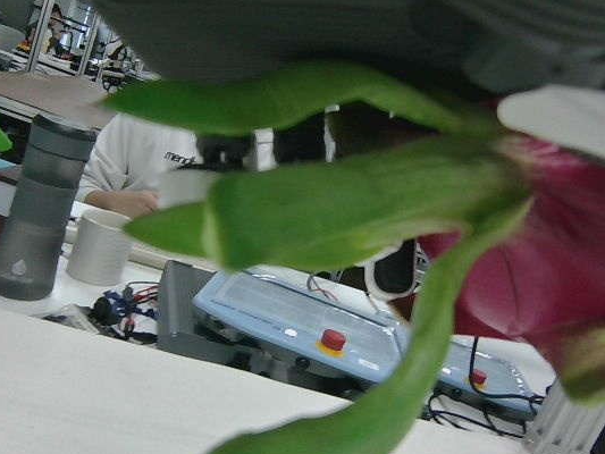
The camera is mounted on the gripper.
- Need the farther of the surface at [279, 376] and the surface at [352, 89] from the camera.
- The surface at [279, 376]
- Where along the depth axis is the surface at [538, 216], counting from the camera?
- 12.0 centimeters
- What depth does the camera see the surface at [328, 123] at?
- 12.1 centimeters
